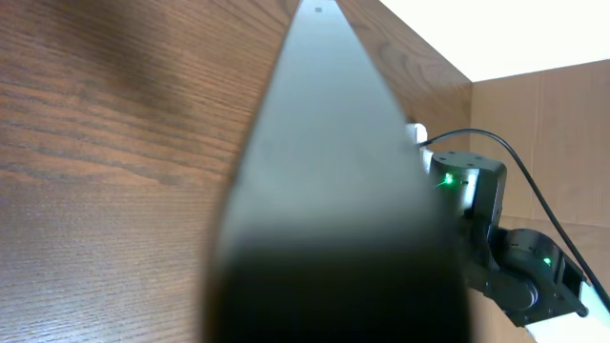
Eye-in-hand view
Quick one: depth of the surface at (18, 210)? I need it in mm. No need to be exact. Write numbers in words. two hundred twenty-four millimetres
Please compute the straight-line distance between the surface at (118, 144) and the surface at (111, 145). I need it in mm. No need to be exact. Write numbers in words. five millimetres
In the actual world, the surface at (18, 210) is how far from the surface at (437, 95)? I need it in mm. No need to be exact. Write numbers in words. seven hundred ninety-nine millimetres
